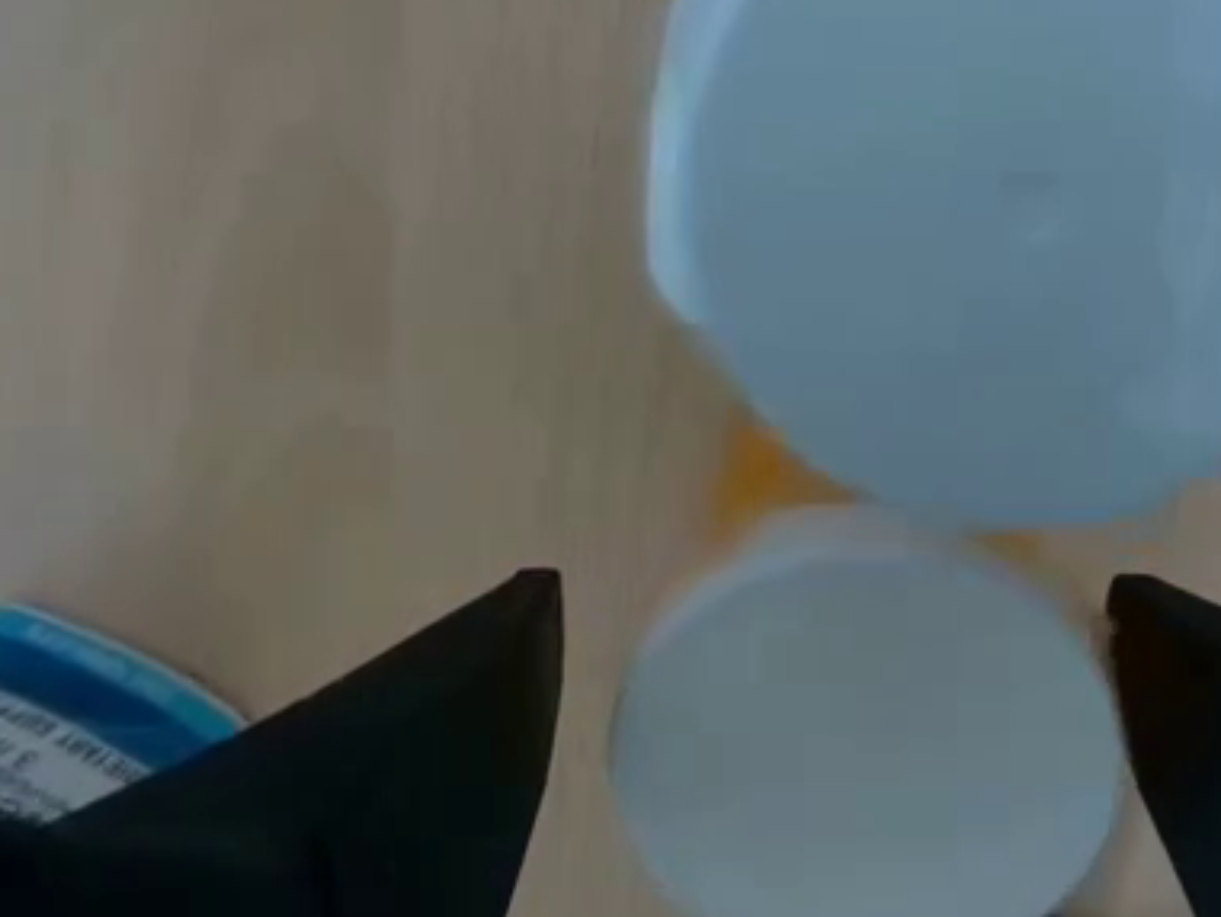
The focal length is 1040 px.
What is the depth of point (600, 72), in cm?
13.4
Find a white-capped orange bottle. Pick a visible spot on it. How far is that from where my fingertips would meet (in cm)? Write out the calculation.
Where the fingertips would meet: at (856, 629), depth ≈ 11.0 cm
White-capped orange bottle: at (857, 767), depth ≈ 8.6 cm
Forward = object depth − fingertip depth = 8.6 − 11.0 = -2.4 cm
Right of the fingertips ≈ -0.2 cm
Down from the fingertips ≈ 0.8 cm
Distance = √(forward² + right² + down²) = √((-2.4)² + (-0.2)² + 0.8²) = 2.5 cm
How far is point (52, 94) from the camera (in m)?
0.141
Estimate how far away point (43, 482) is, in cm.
16.3
